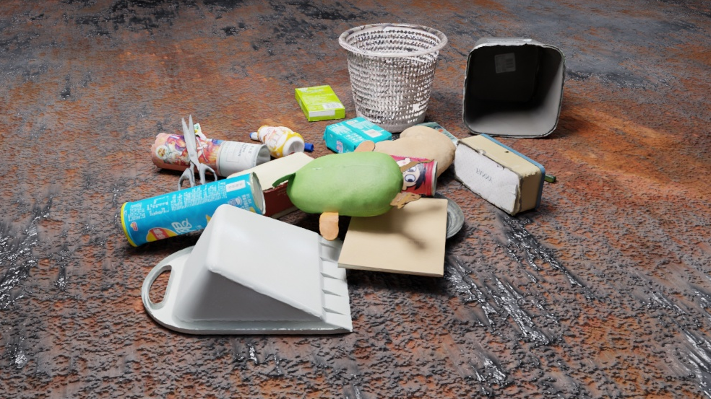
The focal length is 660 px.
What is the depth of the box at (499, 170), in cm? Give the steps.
Opposite edges: (456, 150), (540, 197)
Real size ≈ 16.8 cm
Size in the image = √((540 - 456)² + (197 - 150)²) = 96 px
Depth = focal length · real size / size in the image = 660 · 16.8 / 96 = 115.5 cm
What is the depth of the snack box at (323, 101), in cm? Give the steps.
Opposite edges: (298, 103), (342, 103)
Real size ≈ 10.2 cm
Size in the image = 342 - 298 = 44 px
Depth = focal length · real size / size in the image = 660 · 10.2 / 44 = 153.0 cm
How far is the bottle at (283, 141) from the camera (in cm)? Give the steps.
Opposite edges: (257, 138), (304, 141)
Real size ≈ 9.2 cm
Size in the image = √((304 - 257)² + (141 - 138)²) = 47 px
Depth = focal length · real size / size in the image = 660 · 9.2 / 47 = 129.2 cm
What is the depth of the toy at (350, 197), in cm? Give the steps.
Opposite edges: (306, 212), (415, 161)
Real size ≈ 19.1 cm
Size in the image = √((415 - 306)² + (212 - 161)²) = 120 px
Depth = focal length · real size / size in the image = 660 · 19.1 / 120 = 105.1 cm
